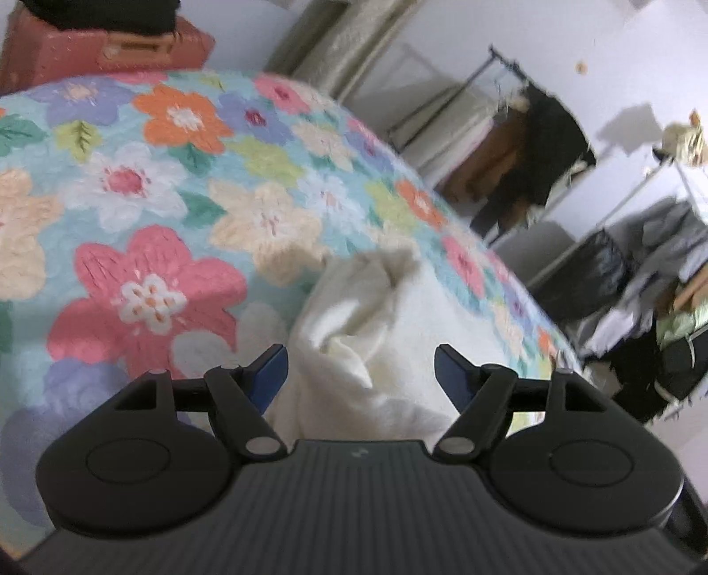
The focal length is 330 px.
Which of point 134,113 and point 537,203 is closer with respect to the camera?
point 134,113

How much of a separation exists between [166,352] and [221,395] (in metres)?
0.174

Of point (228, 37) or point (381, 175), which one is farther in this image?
point (228, 37)

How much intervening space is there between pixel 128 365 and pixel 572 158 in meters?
1.347

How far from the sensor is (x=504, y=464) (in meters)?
0.052

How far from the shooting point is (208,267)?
0.925ft

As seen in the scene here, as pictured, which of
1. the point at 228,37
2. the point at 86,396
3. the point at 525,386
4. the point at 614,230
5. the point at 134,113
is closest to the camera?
the point at 525,386

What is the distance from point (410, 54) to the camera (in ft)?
4.145

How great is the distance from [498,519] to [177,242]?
1.013 ft

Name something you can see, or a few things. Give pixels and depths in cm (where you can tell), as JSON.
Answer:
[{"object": "pink case", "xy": [105, 48]}, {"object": "floral bedspread", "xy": [146, 186], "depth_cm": 28.2}, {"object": "garment", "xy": [354, 309]}, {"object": "clothes rack", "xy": [522, 146], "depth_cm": 104.4}]

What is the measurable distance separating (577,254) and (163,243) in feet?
4.764

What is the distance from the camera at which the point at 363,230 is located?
0.524 metres

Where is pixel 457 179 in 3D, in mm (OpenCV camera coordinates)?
(377, -358, 1173)

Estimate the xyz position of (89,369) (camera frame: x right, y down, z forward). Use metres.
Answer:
(-0.183, 0.065, 0.163)

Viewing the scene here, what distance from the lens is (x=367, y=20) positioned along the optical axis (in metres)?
0.945

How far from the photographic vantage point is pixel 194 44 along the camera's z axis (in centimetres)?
48.4

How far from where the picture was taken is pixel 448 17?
44.08 inches

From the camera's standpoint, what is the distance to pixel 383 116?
144.1 centimetres
